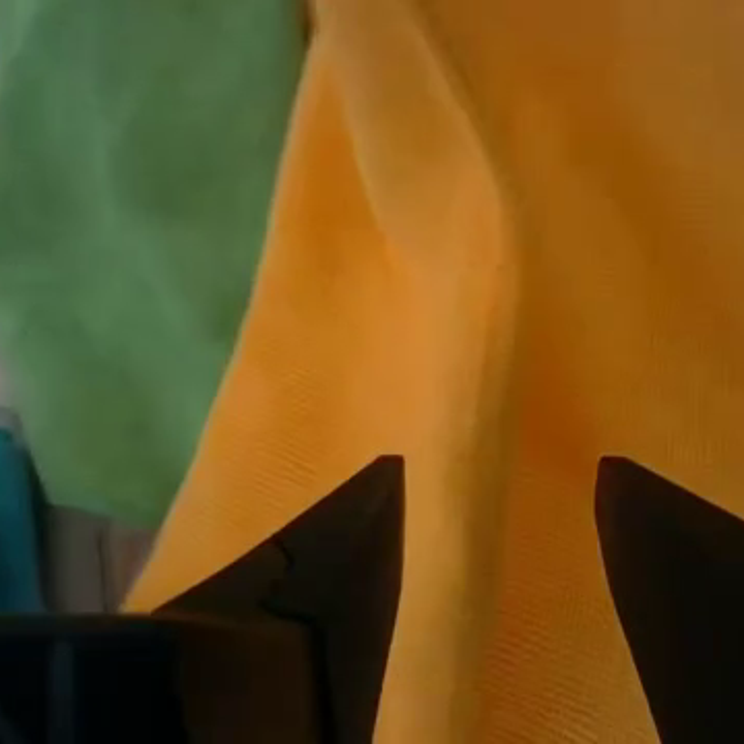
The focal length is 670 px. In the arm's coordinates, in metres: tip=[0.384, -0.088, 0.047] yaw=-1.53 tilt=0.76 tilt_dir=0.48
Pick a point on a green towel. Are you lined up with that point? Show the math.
Green towel: pixel (143, 85)
Going straight down, the gripper lands at: (565, 518)
Error right in the picture: about -0.100 m
Error up in the picture: about 0.116 m
Picture right, in the arm's axes = (cos(yaw), sin(yaw)) = (cos(-1.53), sin(-1.53)) = (0.041, -0.999)
Picture up, in the arm's axes = (-sin(yaw), cos(yaw)) = (0.999, 0.041)
Move = error right * picture right + error up * picture up = -0.100 * (0.041, -0.999) + 0.116 * (0.999, 0.041) = (0.112, 0.105) m
Goal = tip + move = (0.384, -0.088) + (0.112, 0.105) = (0.496, 0.017) m
Distance to move = sqrt(0.112^2 + 0.105^2) = 0.154 m
Lined up (within 0.02 m)? 0.154 >= 0.02, so no
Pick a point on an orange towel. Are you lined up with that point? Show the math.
Orange towel: pixel (689, 236)
Going straight down, the gripper lands at: (565, 518)
Error right in the picture: about 0.032 m
Error up in the picture: about 0.063 m
Picture right, in the arm's axes = (cos(yaw), sin(yaw)) = (cos(-1.53), sin(-1.53)) = (0.041, -0.999)
Picture up, in the arm's axes = (-sin(yaw), cos(yaw)) = (0.999, 0.041)
Move = error right * picture right + error up * picture up = 0.032 * (0.041, -0.999) + 0.063 * (0.999, 0.041) = (0.064, -0.029) m
Goal = tip + move = (0.384, -0.088) + (0.064, -0.029) = (0.448, -0.117) m
Distance to move = sqrt(0.064^2 + (-0.029)^2) = 0.070 m
Lined up (within 0.02 m)? 0.070 >= 0.02, so no
